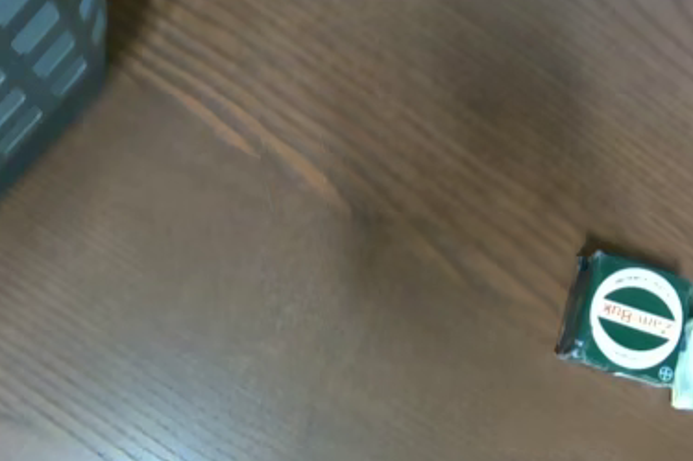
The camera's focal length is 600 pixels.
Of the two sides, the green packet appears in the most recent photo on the right.
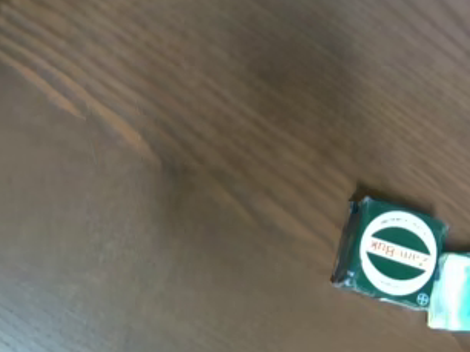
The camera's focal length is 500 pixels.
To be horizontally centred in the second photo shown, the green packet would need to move left.
